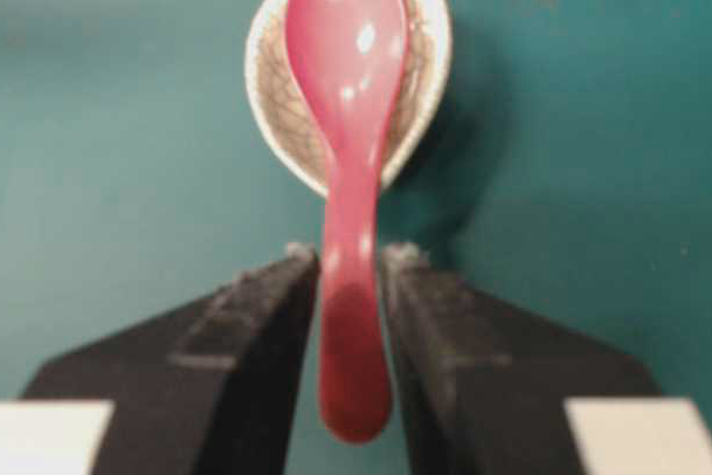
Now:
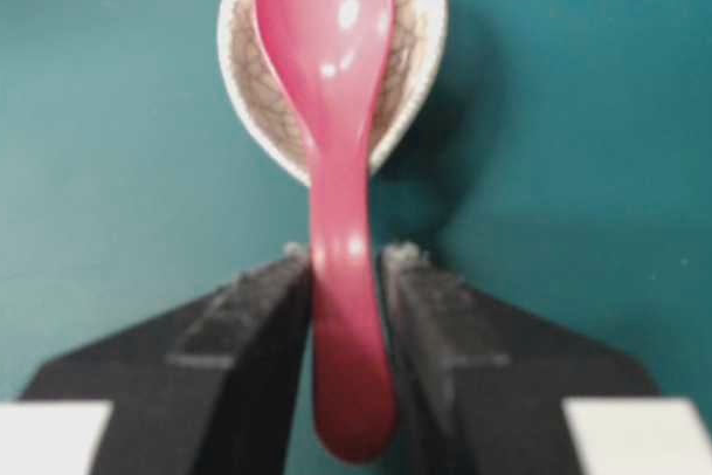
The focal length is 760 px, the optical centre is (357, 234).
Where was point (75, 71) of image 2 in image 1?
[119, 106]
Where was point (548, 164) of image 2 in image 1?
[553, 165]
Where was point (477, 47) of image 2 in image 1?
[485, 62]
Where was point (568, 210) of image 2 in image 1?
[573, 206]
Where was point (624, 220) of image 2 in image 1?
[626, 213]
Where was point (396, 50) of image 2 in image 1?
[409, 72]
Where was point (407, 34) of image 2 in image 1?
[417, 57]
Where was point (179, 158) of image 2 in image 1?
[212, 178]
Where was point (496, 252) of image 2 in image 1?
[505, 248]
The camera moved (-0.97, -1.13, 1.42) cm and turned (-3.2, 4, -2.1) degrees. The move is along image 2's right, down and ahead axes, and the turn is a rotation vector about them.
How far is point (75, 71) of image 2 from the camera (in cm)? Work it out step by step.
Match in image 1: (119, 106)
Lens distortion: small
Without the rotation = (119, 106) rotated by (3.2, -4, 2.1) degrees = (62, 48)
Shift in y = 48 - 71 = -23 px
Pixels from centre = 48 - 234 = -186 px
Depth = (focal length × move down - pixels from centre × move ahead) / shift = (760 × (-1.13) - (-186) × 1.42) / (-23) = (-858.8 - (-264.12)) / (-23) = -594.68 / (-23) = 25.9 cm
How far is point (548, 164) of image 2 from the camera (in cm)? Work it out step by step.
Match in image 1: (553, 165)
Lens distortion: small
Without the rotation = (553, 165) rotated by (3.2, -4, 2.1) degrees = (502, 130)
Shift in x = 502 - 548 = -46 px
Pixels from centre = 502 - 357 = 145 px
Depth = (focal length × move right - pixels from centre × move ahead) / shift = (760 × (-0.97) - 145 × 1.42) / (-46) = (-737.2 - 205.9) / (-46) = -943.1 / (-46) = 20.5 cm
